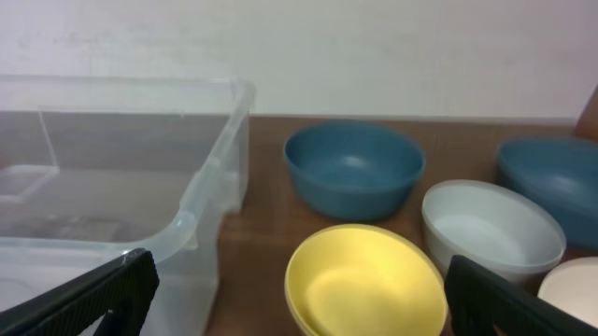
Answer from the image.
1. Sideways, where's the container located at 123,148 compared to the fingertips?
Best guess: 23.4 centimeters to the left.
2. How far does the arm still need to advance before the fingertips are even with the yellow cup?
Something like 13.1 centimeters.
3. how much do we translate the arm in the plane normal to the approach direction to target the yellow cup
I'd say 6.1 centimeters to the right and 14.4 centimeters down.
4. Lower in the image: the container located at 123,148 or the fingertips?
The fingertips are lower in the image.
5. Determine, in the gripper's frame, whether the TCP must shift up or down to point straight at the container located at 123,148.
For pointing at the container located at 123,148, the required vertical shift in the end effector's frame is down.
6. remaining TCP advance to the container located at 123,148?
Looks like 30.6 centimeters.
